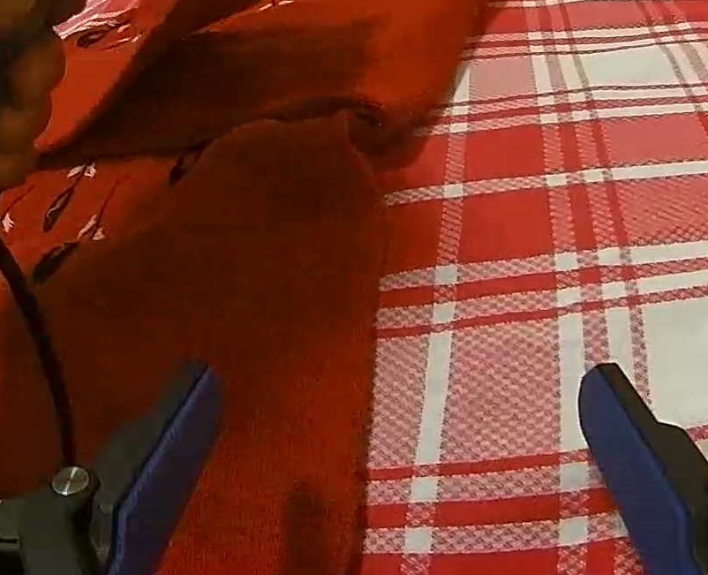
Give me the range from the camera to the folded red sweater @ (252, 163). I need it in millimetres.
Approximately 195 millimetres.
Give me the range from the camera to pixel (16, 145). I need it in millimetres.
Approximately 136 millimetres.
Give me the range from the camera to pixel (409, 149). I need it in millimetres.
Approximately 207 millimetres.
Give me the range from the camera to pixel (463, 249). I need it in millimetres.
Approximately 169 millimetres.
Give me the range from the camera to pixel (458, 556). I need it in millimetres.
Approximately 115 millimetres.
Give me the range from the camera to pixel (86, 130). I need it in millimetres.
Approximately 270 millimetres.
